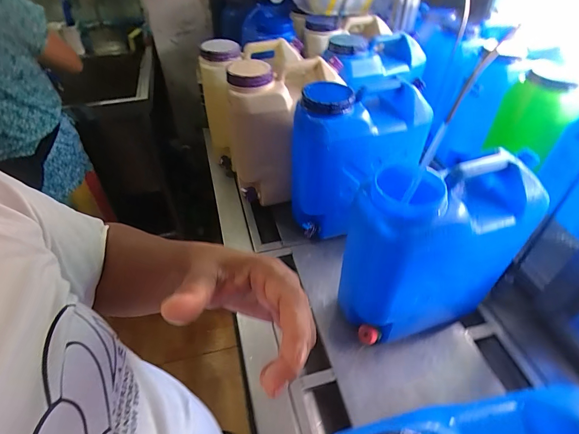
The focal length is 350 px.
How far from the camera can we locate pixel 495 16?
59.23 inches

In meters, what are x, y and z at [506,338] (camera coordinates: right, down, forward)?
(0.537, 0.300, 0.856)

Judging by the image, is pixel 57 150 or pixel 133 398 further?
pixel 57 150

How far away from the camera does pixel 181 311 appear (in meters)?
0.21

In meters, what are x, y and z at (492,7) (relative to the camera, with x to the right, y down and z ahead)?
(0.848, -0.877, 1.446)

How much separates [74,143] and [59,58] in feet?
1.07

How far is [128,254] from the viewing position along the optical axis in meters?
0.37

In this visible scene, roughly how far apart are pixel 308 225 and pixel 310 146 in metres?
0.24

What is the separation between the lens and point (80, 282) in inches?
13.16

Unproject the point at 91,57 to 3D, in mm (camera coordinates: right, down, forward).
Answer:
(-980, -791, 1718)

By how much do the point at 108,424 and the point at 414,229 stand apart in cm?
45.0

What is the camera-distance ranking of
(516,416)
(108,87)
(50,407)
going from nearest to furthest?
(50,407), (516,416), (108,87)

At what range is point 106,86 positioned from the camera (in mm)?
1513

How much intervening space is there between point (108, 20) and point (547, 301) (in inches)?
83.35

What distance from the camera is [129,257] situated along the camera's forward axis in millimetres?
373

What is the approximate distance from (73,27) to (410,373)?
209.2 centimetres

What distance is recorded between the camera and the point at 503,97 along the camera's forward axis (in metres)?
1.08

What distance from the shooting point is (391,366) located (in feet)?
2.64

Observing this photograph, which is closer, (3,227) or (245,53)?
(3,227)

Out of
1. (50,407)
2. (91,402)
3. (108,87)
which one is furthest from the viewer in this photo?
(108,87)

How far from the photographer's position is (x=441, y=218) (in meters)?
0.54

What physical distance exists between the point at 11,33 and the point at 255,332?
3.258ft

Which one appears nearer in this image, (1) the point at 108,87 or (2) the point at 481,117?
(2) the point at 481,117
